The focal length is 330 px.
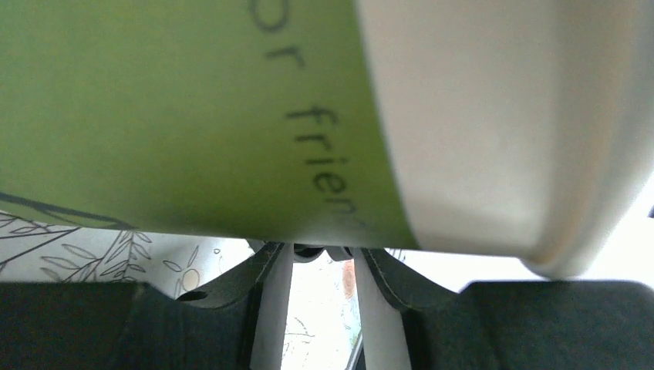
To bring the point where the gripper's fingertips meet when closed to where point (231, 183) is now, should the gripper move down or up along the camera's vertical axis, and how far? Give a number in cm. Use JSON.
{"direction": "up", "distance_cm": 2.0}

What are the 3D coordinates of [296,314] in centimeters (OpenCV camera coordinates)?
(-2.1, 8.1, 21.3)

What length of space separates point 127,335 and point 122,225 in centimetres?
5.0

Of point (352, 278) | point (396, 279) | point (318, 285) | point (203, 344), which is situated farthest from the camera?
point (352, 278)

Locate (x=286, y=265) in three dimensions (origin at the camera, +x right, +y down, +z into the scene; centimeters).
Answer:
(-1.6, 3.0, 12.8)

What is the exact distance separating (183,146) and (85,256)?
7.1 cm

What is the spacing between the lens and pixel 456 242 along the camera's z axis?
0.206 ft

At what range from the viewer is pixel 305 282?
0.750 ft

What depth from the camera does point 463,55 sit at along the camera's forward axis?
0.04 metres

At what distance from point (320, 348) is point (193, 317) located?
0.23 meters

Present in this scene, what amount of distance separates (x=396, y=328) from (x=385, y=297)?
0.01m

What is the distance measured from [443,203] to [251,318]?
4.7 centimetres

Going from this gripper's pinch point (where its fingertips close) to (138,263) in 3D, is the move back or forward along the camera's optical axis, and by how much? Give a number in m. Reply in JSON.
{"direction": "back", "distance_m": 0.039}

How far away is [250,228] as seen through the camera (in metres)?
0.07

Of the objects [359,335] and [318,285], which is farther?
[359,335]

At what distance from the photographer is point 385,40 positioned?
37mm

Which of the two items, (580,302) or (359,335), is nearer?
(580,302)

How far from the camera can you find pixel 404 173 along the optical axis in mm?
49

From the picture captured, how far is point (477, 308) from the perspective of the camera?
0.04 m

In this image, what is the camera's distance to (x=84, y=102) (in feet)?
0.15

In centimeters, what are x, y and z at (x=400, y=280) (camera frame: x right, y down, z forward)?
(1.8, 2.3, 8.5)

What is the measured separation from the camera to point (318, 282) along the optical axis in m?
0.25

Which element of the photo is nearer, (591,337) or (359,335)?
(591,337)

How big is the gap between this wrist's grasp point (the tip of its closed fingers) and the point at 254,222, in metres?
0.09

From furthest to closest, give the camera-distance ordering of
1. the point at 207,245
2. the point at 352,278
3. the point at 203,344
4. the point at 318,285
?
the point at 352,278 > the point at 318,285 > the point at 207,245 > the point at 203,344

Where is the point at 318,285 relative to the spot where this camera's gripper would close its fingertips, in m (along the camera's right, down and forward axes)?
(-0.005, 0.054, 0.100)

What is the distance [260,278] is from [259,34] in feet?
0.21
